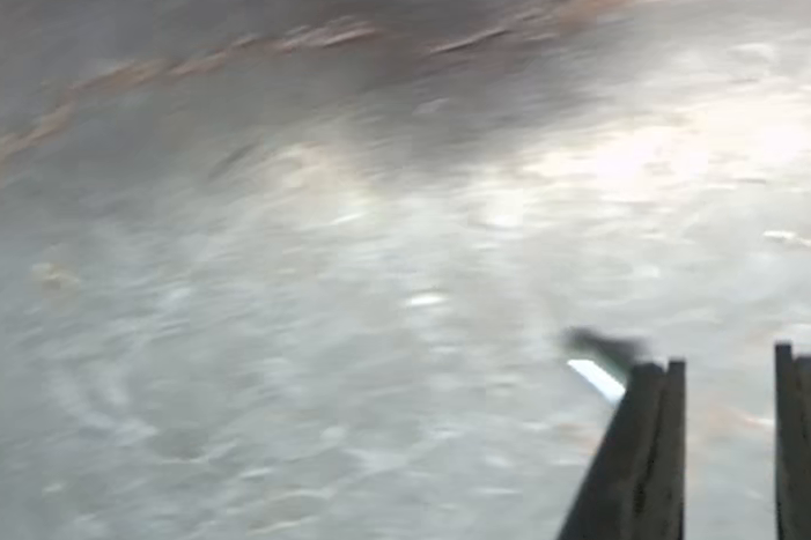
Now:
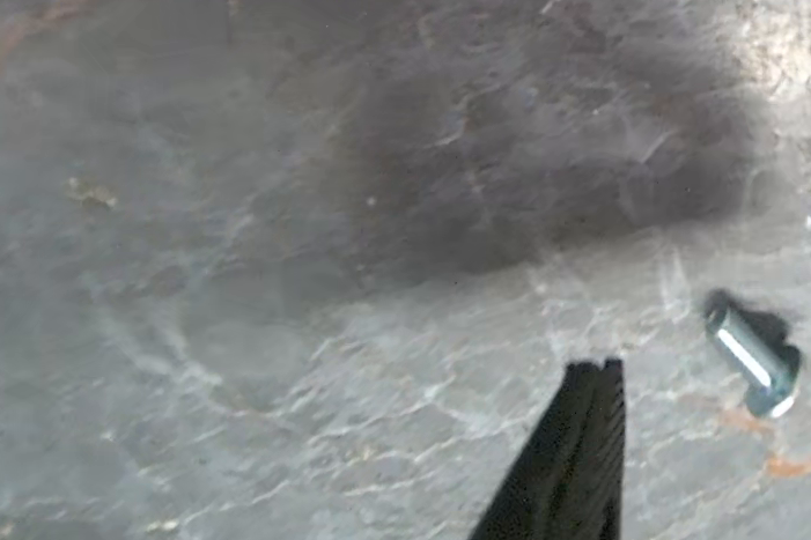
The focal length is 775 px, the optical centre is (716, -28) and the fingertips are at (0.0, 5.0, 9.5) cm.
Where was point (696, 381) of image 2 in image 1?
[560, 412]
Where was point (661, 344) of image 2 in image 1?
[529, 381]
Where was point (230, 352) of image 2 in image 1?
[164, 406]
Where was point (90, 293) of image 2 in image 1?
[48, 360]
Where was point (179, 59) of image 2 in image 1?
[133, 164]
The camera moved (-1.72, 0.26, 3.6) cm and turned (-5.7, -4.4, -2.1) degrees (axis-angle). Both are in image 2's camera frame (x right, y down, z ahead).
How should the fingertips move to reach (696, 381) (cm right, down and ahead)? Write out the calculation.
Same point in image 1: (560, 412)
Lens distortion: small
Without the rotation = (560, 412) rotated by (5.7, 4.4, 2.1) degrees = (614, 306)
Parallax in x = 614 - 696 = -82 px
Pixels from centre = 614 - 716 = -102 px
Depth = (focal length * move right - pixels from centre * move ahead) / parallax = (775 * (-1.72) - (-102) * 3.6) / (-82) = (-1333 - (-367.2)) / (-82) = -965.8 / (-82) = 11.8 cm
Right of the camera ≈ -0.3 cm
Down from the camera ≈ 5.8 cm
From the fingertips = (right, down, depth) - fingertips = (-0.3, 5.8, 11.8) - (0.0, 5.0, 9.5) = (-0.3, 0.8, 2.3) cm
Between the fingers? no
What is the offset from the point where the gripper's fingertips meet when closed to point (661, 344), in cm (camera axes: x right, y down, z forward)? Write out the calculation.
Same point in image 1: (529, 381)
Lens distortion: small
Without the rotation = (529, 381) rotated by (5.7, 4.4, 2.1) degrees = (585, 276)
Parallax in x = 585 - 661 = -76 px
Pixels from centre = 585 - 716 = -131 px
Depth = (focal length * move right - pixels from centre * move ahead) / parallax = (775 * (-1.72) - (-131) * 3.6) / (-76) = (-1333 - (-471.6)) / (-76) = -861.4 / (-76) = 11.3 cm
Right of the camera ≈ -0.8 cm
Down from the camera ≈ 5.1 cm
From the fingertips = (right, down, depth) - fingertips = (-0.8, 5.1, 11.3) - (0.0, 5.0, 9.5) = (-0.8, 0.1, 1.8) cm
Between the fingers? no
